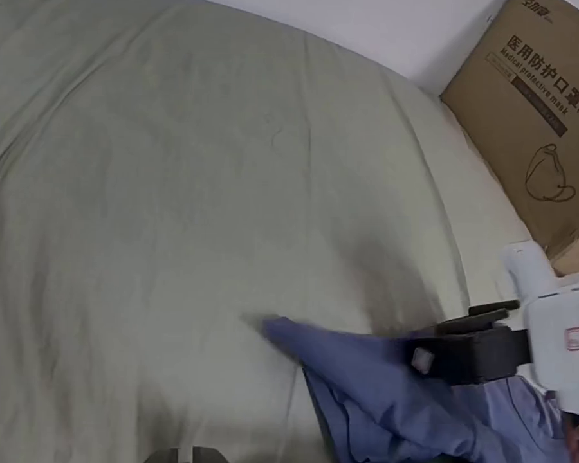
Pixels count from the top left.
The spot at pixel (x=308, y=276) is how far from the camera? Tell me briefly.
The spot at pixel (x=308, y=276) lies at roughly 11.9 in from the camera.

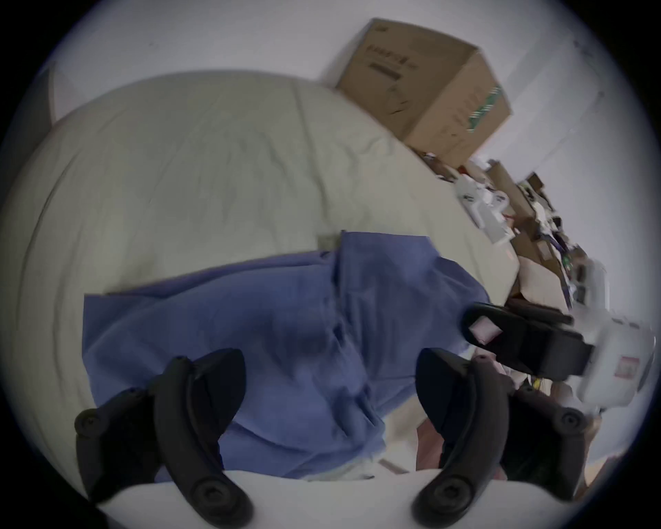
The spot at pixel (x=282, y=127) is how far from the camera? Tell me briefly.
The spot at pixel (x=282, y=127) lies at roughly 12.1 in from the camera.

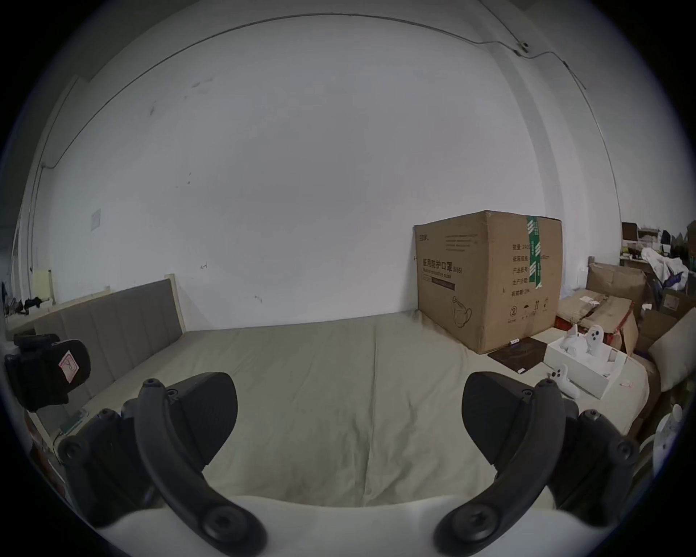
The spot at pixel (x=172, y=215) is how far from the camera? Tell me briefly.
The spot at pixel (x=172, y=215) lies at roughly 37.7 in from the camera.

